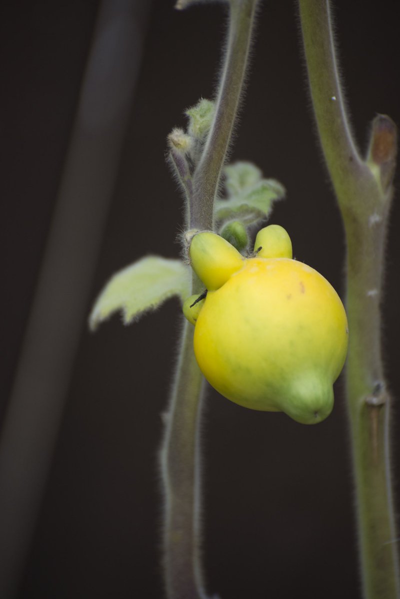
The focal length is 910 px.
The real-world distance between the spot at column 356, row 199 and the spot at column 301, row 369 is approximately five inches.
From where the picture was taken, the yellow fruit is about ten inches away.
From the camera's viewpoint, the closer of the spot at column 356, row 199 and the spot at column 301, row 369 is the spot at column 301, row 369.
The actual distance between the yellow fruit @ column 273, row 336 and the spot at column 358, row 308 is close to five inches.
The spot at column 361, row 297 is at a depth of fifteen inches.
The depth of the spot at column 358, row 308 is fifteen inches.
